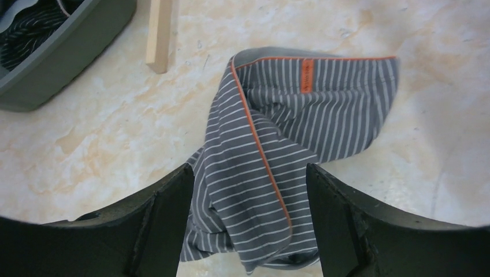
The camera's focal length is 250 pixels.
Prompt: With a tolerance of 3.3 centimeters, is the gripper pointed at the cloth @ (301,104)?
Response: no

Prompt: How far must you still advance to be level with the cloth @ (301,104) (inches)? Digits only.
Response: 3.2

